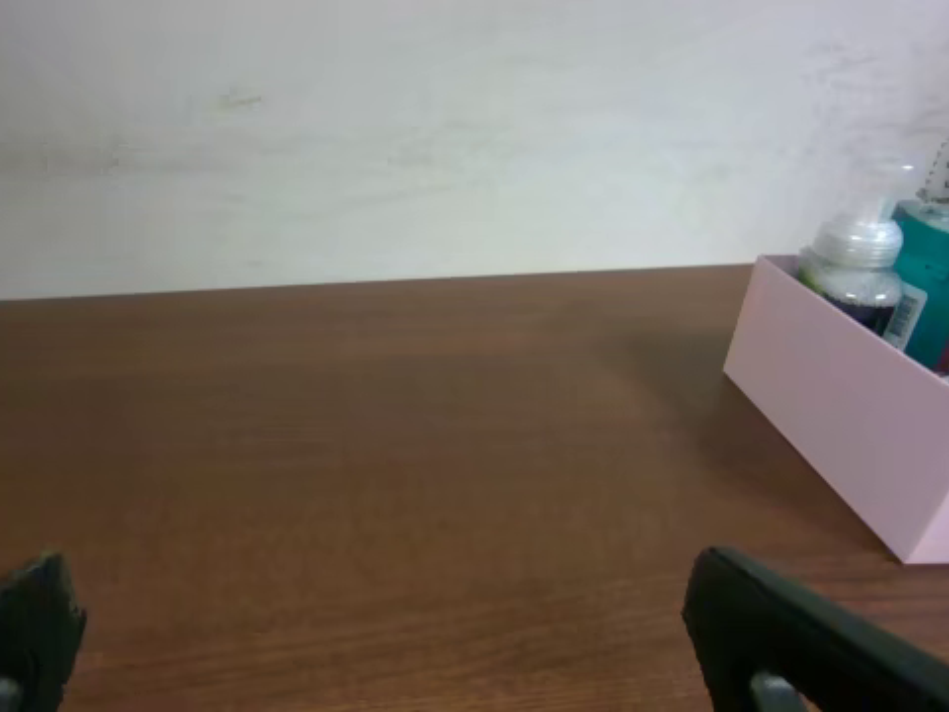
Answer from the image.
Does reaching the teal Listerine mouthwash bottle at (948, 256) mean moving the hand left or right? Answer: Right
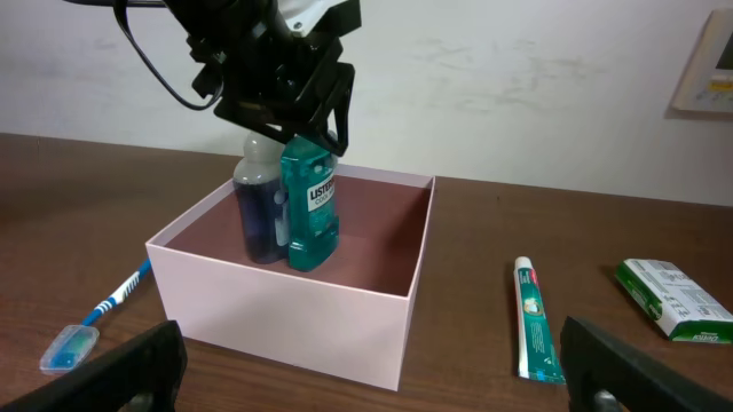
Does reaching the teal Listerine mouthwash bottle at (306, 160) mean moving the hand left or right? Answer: Left
